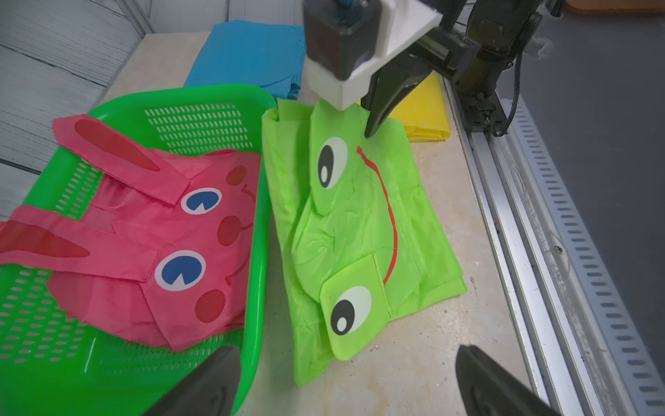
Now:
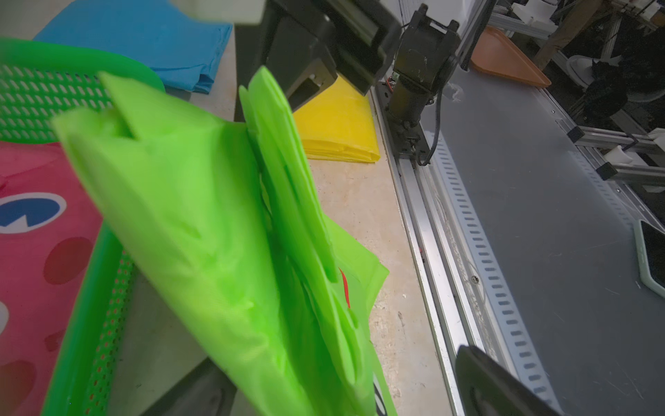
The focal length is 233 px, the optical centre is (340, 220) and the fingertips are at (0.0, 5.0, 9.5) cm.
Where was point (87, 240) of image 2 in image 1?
[236, 217]
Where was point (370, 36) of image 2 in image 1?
[443, 56]
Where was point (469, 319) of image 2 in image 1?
[549, 287]
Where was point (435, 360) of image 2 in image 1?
[508, 321]
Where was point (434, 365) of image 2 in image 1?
[507, 325]
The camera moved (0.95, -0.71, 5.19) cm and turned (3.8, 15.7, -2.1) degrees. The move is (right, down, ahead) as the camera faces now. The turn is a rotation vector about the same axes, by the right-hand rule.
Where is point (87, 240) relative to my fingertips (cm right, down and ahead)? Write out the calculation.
Match in image 1: (236, 217)
Lens distortion: small
With the camera's turn undone = (236, 217) rotated by (-3.8, -15.7, 2.1) degrees = (146, 228)
Parallax in x = 146 − 87 = 59 px
Pixels from centre = 146 − 340 = -194 px
Depth = (focal length × move right − pixels from centre × move ahead) / parallax = (233 × 0.95 − (-194) × 5.19) / 59 = (221.35 − (-1006.86)) / 59 = 1228.21 / 59 = 20.8 cm
Right of the camera ≈ -22.7 cm
Down from the camera ≈ 1.6 cm
From the fingertips = (right, down, depth) − fingertips = (-22.7, 1.6, 20.8) − (0.0, 5.0, 9.5) = (-22.7, -3.4, 11.3) cm
Would closing now pinch that exact spot? no
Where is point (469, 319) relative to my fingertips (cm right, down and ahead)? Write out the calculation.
Match in image 1: (549, 287)
Lens distortion: small, but non-square pixels can throw off triangulation
Depth ≈ 27.6 cm
Right of the camera ≈ 15.2 cm
Down from the camera ≈ 10.9 cm
From the fingertips = (right, down, depth) − fingertips = (15.2, 10.9, 27.6) − (0.0, 5.0, 9.5) = (15.2, 5.9, 18.1) cm
Would closing now pinch that exact spot? no
